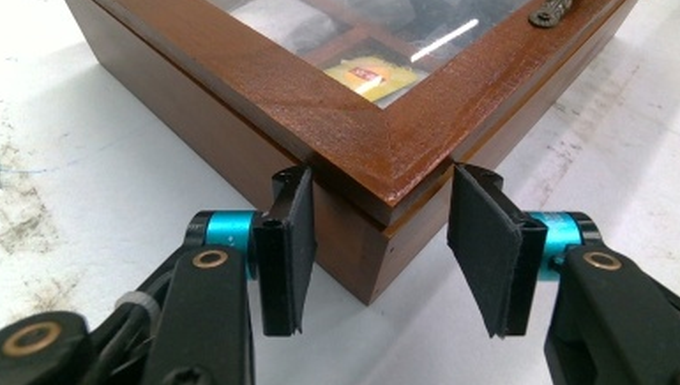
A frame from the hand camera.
Looking through the camera, point (604, 120) is about 20 centimeters away.
The vector from point (553, 295) to point (495, 221) has a length of 8 centimeters.
In camera coordinates, point (92, 223) has a depth of 15 centimeters.
